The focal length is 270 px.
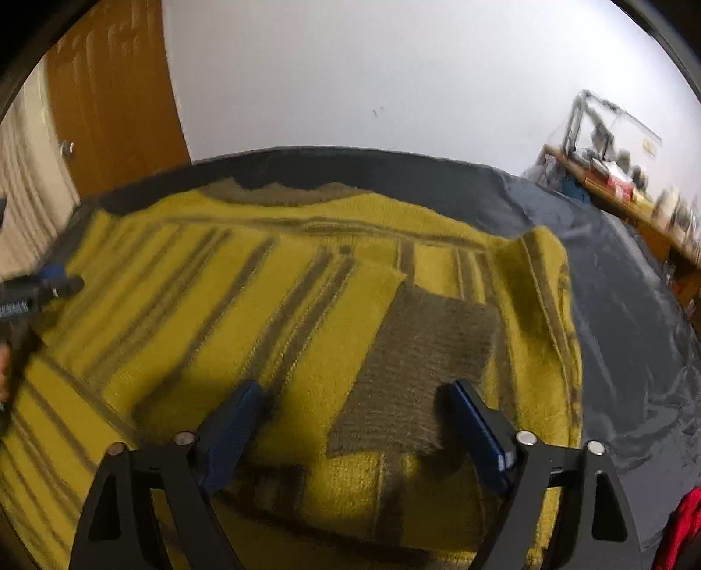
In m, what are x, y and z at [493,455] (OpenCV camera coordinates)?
(0.044, 0.045, 0.068)

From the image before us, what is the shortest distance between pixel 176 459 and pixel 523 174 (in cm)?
173.9

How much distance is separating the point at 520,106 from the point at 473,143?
14.40 inches

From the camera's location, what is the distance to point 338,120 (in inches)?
47.82

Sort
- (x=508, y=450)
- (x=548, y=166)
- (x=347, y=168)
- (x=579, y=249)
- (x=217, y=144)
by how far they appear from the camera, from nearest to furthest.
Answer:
1. (x=508, y=450)
2. (x=579, y=249)
3. (x=347, y=168)
4. (x=548, y=166)
5. (x=217, y=144)

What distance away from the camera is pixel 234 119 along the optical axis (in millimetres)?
1247

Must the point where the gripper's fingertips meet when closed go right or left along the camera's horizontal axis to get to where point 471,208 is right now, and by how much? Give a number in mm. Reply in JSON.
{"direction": "right", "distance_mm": 147}

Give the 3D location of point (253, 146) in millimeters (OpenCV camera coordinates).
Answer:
(-618, -1018, 1388)

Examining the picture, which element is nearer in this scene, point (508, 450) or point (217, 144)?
point (508, 450)

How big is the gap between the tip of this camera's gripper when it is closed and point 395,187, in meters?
0.289

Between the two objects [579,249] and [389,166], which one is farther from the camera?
[389,166]

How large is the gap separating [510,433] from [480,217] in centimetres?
28.3

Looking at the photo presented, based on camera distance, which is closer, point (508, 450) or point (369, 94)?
point (508, 450)

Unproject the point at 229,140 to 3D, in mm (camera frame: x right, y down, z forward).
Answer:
(-789, -1084, 1361)

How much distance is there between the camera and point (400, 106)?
1.097 m

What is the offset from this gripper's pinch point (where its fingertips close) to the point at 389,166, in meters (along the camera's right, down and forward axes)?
(0.052, -0.251, 0.237)

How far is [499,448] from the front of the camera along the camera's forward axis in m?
0.068

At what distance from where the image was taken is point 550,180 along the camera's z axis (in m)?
1.024

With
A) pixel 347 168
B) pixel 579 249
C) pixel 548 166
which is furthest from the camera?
pixel 548 166

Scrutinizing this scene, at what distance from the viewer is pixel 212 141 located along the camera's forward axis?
137.0 centimetres

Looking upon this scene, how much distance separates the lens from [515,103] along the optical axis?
90.4 centimetres

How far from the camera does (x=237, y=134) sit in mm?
1330

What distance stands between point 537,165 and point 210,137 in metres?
2.020

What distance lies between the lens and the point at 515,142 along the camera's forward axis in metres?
1.071

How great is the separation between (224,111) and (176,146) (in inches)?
17.95

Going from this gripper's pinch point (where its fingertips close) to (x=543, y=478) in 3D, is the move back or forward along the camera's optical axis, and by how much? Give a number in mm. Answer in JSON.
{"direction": "back", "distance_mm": 78}

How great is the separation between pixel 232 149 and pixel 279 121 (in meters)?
0.394
